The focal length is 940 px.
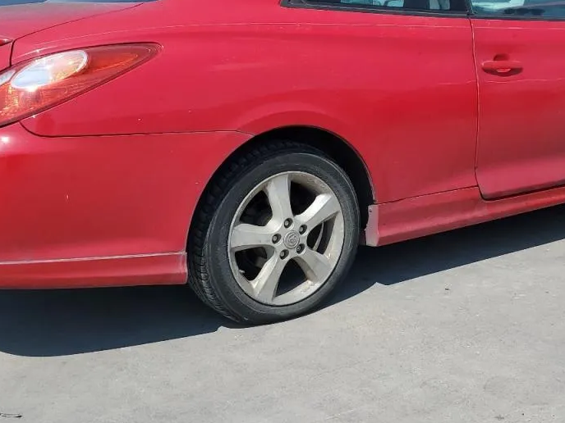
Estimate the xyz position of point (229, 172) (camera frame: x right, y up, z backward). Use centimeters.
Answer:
(-18, 13, -319)

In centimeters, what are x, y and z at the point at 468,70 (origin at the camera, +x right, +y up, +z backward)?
(74, 56, -370)

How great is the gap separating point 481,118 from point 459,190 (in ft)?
1.00

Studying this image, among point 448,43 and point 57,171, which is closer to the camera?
point 57,171

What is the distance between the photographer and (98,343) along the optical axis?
3.33 meters

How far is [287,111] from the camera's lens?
3.22 meters

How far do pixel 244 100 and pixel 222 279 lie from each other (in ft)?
2.02

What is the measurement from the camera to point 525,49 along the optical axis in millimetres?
3885

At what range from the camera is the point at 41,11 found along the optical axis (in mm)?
3294

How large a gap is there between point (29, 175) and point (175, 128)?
0.47 m

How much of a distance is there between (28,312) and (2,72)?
1132mm

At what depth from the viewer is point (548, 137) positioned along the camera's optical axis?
402cm

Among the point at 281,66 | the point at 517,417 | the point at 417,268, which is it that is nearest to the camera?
the point at 517,417

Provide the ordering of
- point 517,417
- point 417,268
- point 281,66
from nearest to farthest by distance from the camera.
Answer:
point 517,417
point 281,66
point 417,268

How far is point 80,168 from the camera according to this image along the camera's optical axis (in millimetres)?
2891

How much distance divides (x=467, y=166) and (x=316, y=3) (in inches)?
36.4

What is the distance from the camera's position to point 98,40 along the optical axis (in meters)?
2.91

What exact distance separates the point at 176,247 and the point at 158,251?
0.06 meters

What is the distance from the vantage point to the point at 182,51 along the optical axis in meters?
3.02

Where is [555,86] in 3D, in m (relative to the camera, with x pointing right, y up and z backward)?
(1.17, 0.54, -3.98)

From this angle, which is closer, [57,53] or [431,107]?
[57,53]

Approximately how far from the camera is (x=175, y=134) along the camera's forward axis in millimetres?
3009

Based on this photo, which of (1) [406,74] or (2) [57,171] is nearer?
(2) [57,171]
